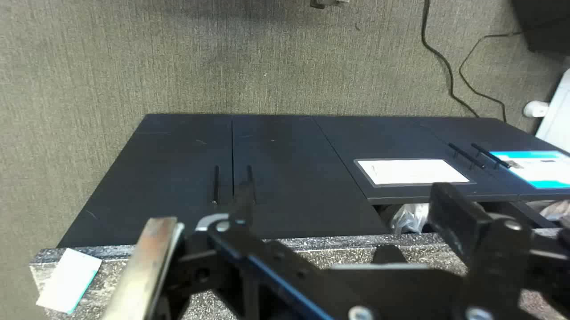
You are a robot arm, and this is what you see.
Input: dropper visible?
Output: no
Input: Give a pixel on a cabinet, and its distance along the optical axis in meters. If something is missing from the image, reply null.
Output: (294, 178), 0.82 metres
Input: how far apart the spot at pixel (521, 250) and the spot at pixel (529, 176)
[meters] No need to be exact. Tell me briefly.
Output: roughly 1.01 metres
